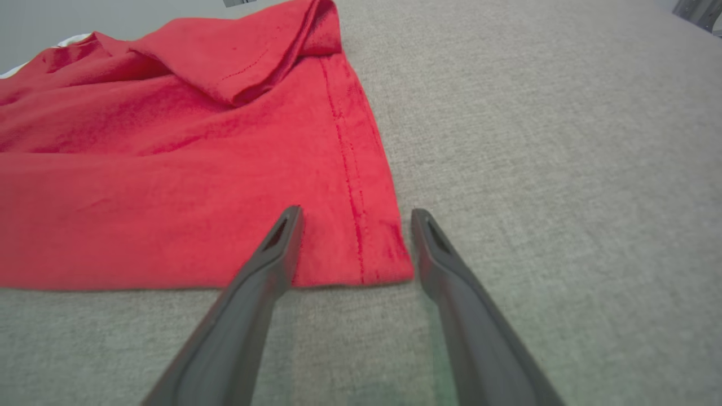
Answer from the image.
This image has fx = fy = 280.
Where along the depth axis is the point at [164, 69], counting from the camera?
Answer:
6.6 inches
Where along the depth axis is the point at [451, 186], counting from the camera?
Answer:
4.4 inches
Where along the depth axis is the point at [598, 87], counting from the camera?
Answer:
5.3 inches
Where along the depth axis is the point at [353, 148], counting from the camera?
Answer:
5.0 inches
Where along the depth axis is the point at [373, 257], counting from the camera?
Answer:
3.9 inches
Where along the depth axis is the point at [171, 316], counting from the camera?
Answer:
3.8 inches
